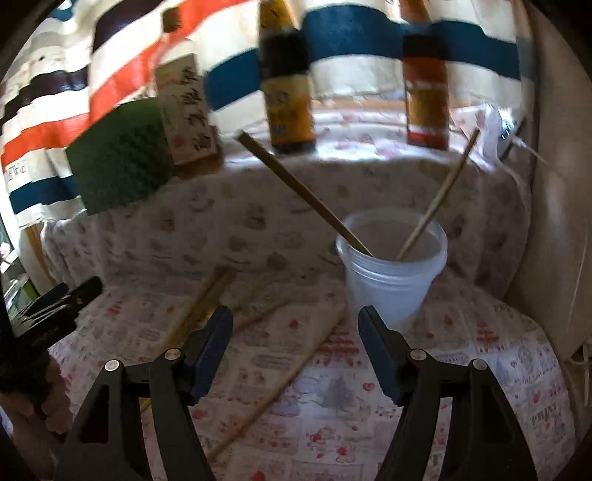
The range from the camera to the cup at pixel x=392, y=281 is 6.0 inches.
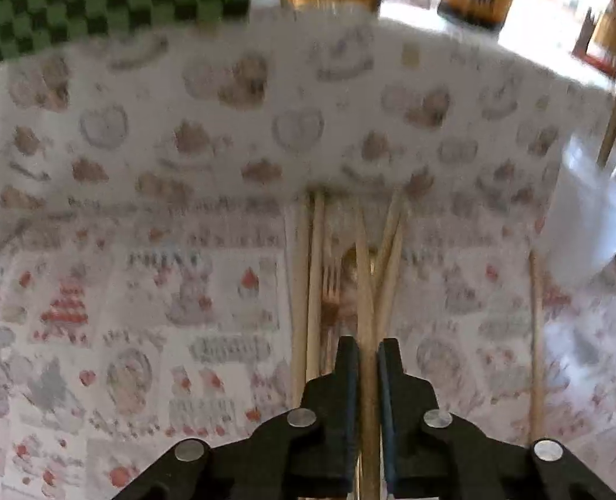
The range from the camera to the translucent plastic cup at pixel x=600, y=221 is 7.9 inches.
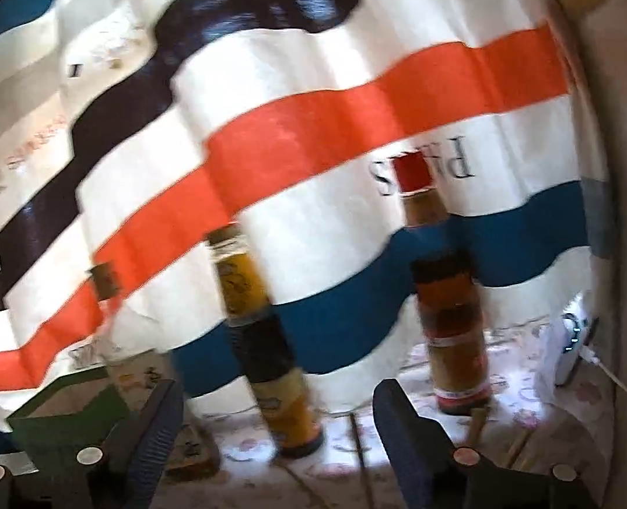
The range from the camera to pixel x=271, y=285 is 10.9 inches.
